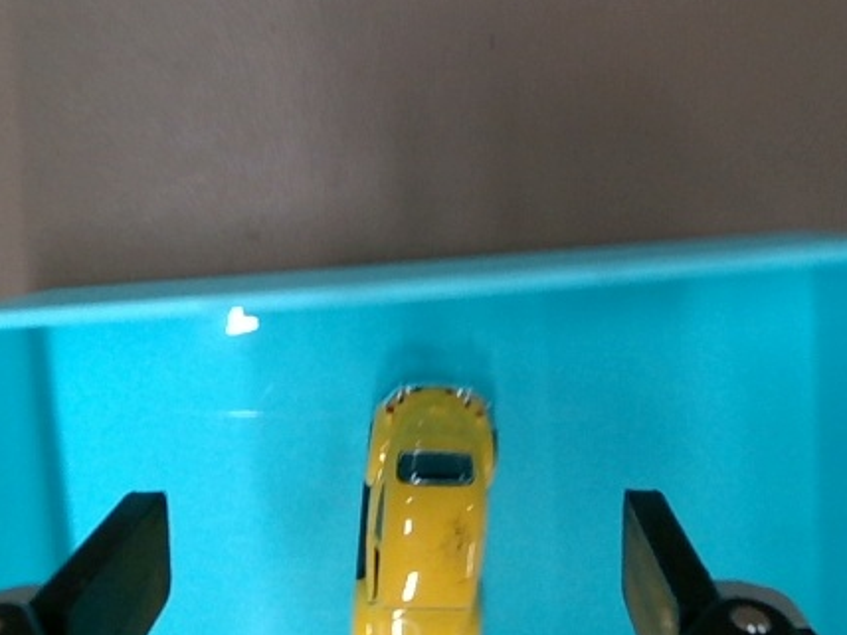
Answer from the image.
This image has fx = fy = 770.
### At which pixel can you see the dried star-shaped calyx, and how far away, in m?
I'd need a view that shows the dried star-shaped calyx, and this one doesn't.

